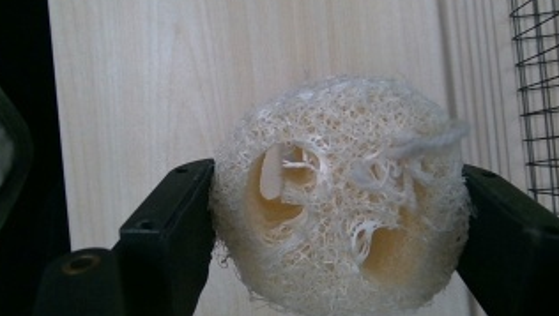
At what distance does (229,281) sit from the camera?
0.205 m

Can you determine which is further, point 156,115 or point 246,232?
point 156,115

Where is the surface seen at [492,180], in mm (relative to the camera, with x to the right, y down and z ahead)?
(47, 5, 82)

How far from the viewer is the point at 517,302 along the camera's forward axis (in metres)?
0.068

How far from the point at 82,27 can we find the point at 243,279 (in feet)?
0.616

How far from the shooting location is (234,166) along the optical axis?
0.082 m

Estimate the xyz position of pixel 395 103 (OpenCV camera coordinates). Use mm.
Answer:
(23, -11, 74)

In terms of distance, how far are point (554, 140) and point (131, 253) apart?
21.6 cm

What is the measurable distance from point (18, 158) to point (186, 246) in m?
0.300

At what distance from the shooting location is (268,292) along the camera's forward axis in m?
0.084

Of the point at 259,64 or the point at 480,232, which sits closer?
the point at 480,232

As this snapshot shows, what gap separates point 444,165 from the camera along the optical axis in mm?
77

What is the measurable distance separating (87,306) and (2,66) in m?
0.343

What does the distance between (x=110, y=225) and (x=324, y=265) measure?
165mm

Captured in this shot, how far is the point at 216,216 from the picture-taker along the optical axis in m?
0.088

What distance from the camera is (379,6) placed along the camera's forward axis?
203 mm

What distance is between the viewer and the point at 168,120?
20.8 centimetres

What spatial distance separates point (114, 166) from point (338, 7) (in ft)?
0.486

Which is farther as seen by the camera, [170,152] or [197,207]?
[170,152]

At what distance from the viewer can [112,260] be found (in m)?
0.065

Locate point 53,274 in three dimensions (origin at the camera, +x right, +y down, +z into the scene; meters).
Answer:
(-0.036, 0.019, 0.062)
